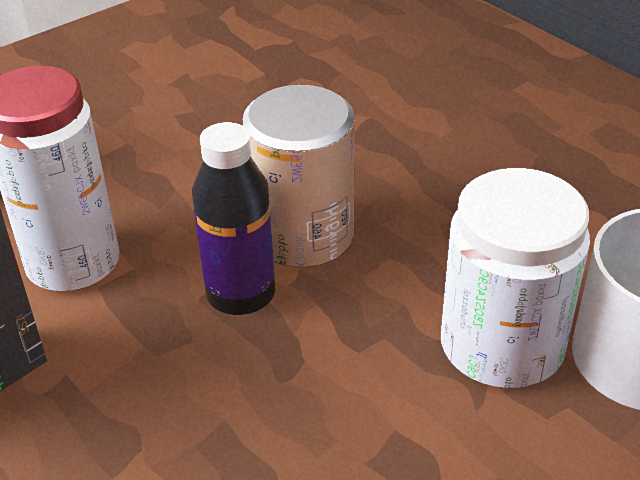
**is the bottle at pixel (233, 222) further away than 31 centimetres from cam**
Yep.

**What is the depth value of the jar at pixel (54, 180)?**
Close to 61 centimetres.

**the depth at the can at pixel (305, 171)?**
Looks like 63 centimetres.

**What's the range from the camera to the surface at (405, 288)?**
I'd say 68 centimetres.

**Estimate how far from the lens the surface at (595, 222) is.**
The surface at (595, 222) sits about 72 centimetres away.

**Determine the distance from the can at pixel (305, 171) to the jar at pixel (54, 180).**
Looks like 16 centimetres.

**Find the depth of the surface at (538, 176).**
The surface at (538, 176) sits about 58 centimetres away.

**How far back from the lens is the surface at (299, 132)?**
Around 63 centimetres.

